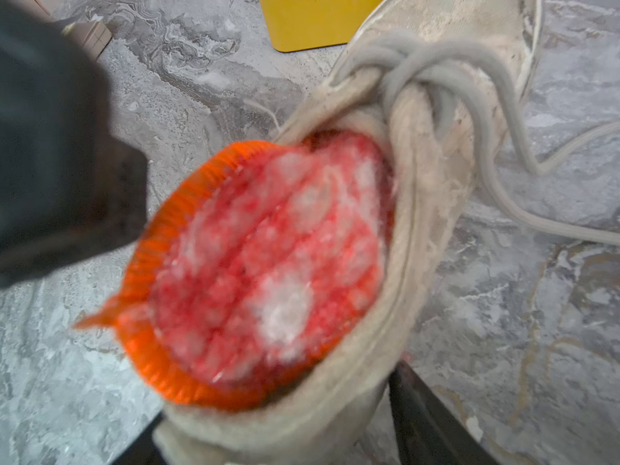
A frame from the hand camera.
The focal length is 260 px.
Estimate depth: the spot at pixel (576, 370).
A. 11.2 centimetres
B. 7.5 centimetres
A. 11.2 centimetres
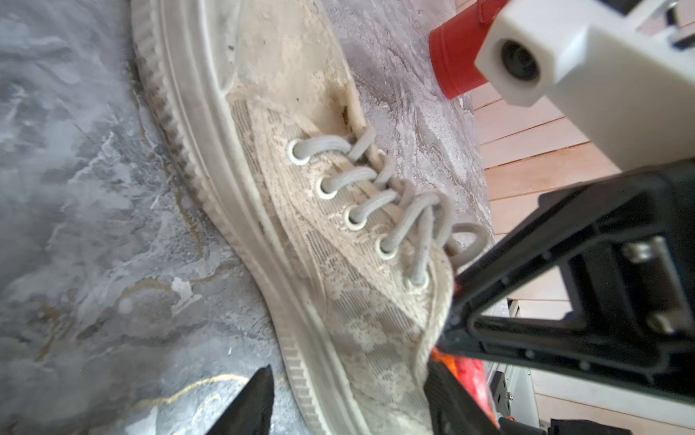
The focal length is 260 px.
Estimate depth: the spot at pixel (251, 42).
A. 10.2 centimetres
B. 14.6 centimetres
A. 10.2 centimetres
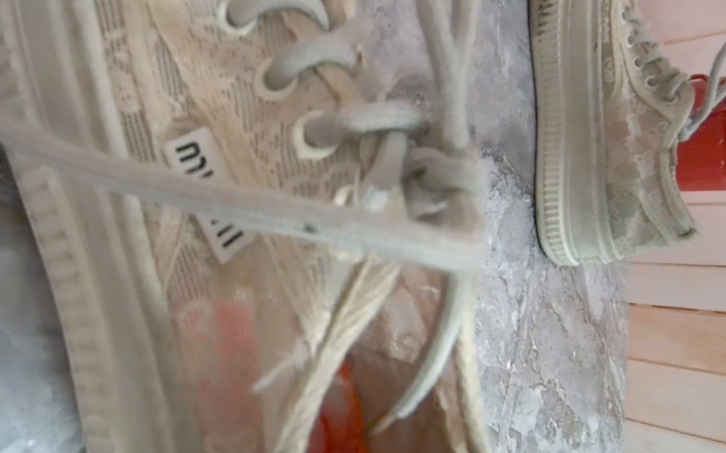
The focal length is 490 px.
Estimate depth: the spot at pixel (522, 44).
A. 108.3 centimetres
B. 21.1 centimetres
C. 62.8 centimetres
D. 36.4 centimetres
D. 36.4 centimetres
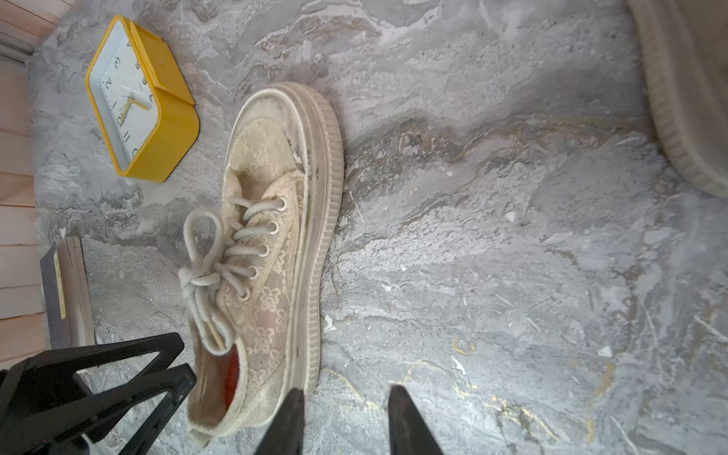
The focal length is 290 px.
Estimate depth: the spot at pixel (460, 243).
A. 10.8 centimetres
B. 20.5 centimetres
B. 20.5 centimetres
